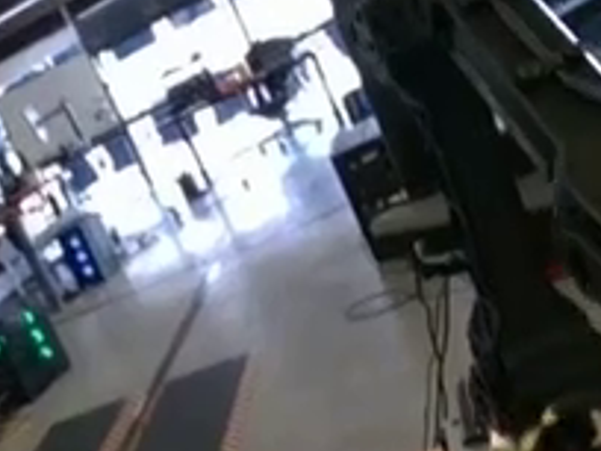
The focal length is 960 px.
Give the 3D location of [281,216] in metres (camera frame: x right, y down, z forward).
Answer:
(-0.131, -0.047, 5.721)

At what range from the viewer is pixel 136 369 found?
4452 millimetres

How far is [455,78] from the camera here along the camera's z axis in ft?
2.132

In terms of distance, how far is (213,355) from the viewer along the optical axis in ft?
13.933

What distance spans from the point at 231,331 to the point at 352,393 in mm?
1279

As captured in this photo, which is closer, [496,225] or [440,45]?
[440,45]

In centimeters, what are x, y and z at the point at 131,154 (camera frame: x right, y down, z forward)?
(-98.7, -41.8, 559.4)

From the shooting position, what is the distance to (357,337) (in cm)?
379.0

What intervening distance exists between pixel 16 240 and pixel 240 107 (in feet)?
4.898

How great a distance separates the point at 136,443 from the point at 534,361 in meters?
3.084

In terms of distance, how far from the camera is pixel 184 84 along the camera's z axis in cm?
561.0

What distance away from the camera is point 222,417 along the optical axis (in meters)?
3.543

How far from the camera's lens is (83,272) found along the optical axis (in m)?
5.587

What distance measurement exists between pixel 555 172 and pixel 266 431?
112.85 inches

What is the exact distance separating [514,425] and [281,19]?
510.3 centimetres

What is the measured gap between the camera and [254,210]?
5.610 meters

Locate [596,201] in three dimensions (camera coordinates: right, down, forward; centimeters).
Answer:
(12.4, -0.8, 46.7)

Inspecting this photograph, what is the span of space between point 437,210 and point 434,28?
0.172 m

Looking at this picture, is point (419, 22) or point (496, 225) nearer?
point (419, 22)

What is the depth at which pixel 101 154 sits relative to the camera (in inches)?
219.86
